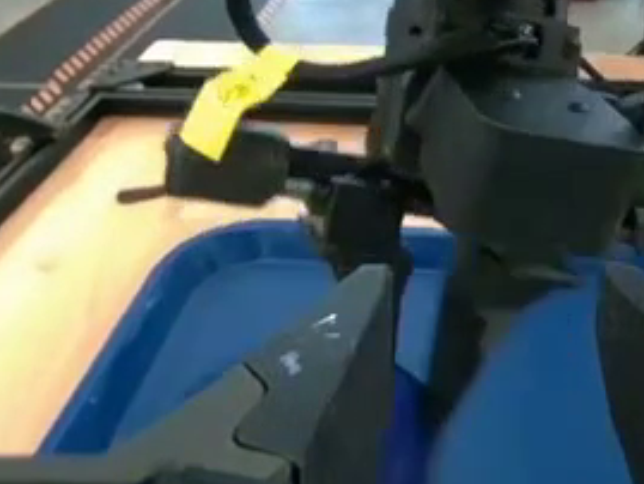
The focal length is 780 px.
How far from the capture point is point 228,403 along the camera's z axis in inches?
2.79

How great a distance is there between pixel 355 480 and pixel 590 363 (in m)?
0.37

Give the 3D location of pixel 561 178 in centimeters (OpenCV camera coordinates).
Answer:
(5.9, -1.6, 18.5)

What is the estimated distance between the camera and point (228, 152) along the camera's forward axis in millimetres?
227

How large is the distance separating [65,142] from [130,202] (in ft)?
0.35

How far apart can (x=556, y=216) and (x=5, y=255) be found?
0.45m

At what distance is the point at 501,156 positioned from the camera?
183mm

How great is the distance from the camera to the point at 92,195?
1.997ft

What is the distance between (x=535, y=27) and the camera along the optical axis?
0.21 metres

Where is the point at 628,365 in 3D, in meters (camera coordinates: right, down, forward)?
(0.036, 0.015, 0.090)

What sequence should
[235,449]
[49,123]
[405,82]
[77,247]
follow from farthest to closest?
[49,123] → [77,247] → [405,82] → [235,449]

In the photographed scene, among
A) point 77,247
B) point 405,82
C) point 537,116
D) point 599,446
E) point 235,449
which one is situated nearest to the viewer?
point 235,449

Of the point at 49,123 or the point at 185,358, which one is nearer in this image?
the point at 185,358

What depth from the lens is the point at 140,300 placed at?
47.3cm

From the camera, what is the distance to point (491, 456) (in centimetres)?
38.0

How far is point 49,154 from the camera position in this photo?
0.64 m

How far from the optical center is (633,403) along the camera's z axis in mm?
89

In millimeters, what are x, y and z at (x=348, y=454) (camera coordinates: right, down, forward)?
(3, 22, 82)

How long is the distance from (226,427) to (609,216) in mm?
151

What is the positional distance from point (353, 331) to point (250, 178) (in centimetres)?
15.2

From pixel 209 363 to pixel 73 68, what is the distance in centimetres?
270.4

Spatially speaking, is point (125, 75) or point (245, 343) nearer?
point (245, 343)

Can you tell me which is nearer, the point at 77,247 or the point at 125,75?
the point at 77,247
